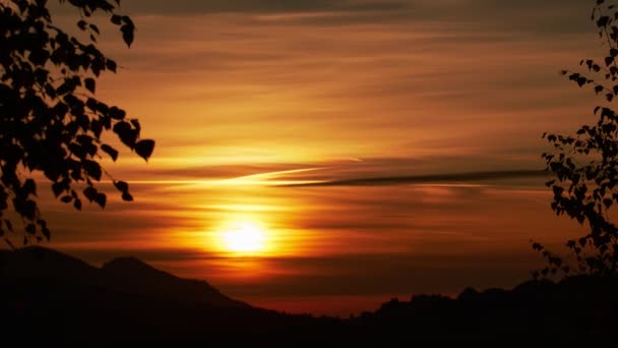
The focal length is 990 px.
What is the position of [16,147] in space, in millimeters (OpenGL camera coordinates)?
(-4512, 416, -15227)

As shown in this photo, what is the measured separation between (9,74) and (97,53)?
1415 mm

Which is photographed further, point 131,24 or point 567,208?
point 567,208

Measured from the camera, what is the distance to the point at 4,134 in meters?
15.3

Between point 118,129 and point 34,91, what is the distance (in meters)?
1.74

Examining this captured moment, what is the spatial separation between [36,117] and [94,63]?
1.37 metres

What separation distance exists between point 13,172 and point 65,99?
4.64 ft

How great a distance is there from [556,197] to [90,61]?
54.1ft

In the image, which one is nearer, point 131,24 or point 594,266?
point 131,24

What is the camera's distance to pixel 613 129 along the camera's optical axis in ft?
91.9

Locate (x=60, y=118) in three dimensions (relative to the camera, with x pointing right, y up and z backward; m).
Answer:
(-3.90, 0.87, -15.46)

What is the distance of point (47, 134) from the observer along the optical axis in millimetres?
15234

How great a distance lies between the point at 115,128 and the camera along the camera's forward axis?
1510 cm

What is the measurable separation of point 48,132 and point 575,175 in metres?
17.9

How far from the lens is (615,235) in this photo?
91.4ft

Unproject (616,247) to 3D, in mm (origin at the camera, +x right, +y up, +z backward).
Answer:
(8662, -2076, -27781)

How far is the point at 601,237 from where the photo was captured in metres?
27.9

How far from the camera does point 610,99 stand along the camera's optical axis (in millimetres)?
27062

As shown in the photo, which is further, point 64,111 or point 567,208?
point 567,208

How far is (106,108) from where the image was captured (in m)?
15.5

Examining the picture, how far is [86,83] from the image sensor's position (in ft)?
52.4
